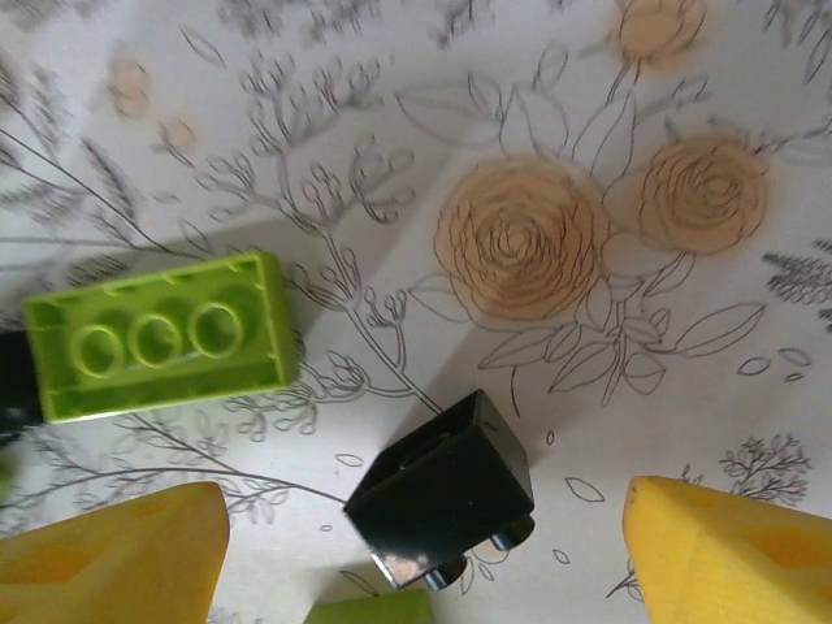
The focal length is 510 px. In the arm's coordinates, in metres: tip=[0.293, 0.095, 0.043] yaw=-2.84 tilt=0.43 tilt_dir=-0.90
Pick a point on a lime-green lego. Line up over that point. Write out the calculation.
Lime-green lego: at (163, 339)
Going straight down, the gripper lands at: (426, 504)
Error right in the picture ≈ -0.068 m
Error up in the picture ≈ 0.028 m
Picture right, in the arm's axes = (cos(yaw), sin(yaw)) = (cos(-2.84), sin(-2.84)) = (-0.955, -0.297)
Picture up, in the arm's axes = (-sin(yaw), cos(yaw)) = (0.297, -0.955)
Move = error right · picture right + error up · picture up = -0.068 · (-0.955, -0.297) + 0.028 · (0.297, -0.955) = (0.073, -0.007) m
Goal = tip + move = (0.293, 0.095) + (0.073, -0.007) = (0.366, 0.088) m
Distance to move = √(0.073² + (-0.007)²) = 0.073 m
Already lined up (within 0.02 m)? 0.073 ≥ 0.02, so no
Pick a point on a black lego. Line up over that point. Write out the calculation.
Black lego: at (449, 488)
Going straight down, the gripper lands at: (426, 504)
Error right in the picture ≈ 0.004 m
Error up in the picture ≈ 0.003 m
Picture right, in the arm's axes = (cos(yaw), sin(yaw)) = (cos(-2.84), sin(-2.84)) = (-0.955, -0.297)
Picture up, in the arm's axes = (-sin(yaw), cos(yaw)) = (0.297, -0.955)
Move = error right · picture right + error up · picture up = 0.004 · (-0.955, -0.297) + 0.003 · (0.297, -0.955) = (-0.003, -0.004) m
Goal = tip + move = (0.293, 0.095) + (-0.003, -0.004) = (0.290, 0.091) m
Distance to move = √((-0.003)² + (-0.004)²) = 0.005 m
Already lined up (within 0.02 m)? 0.005 < 0.02, so yes
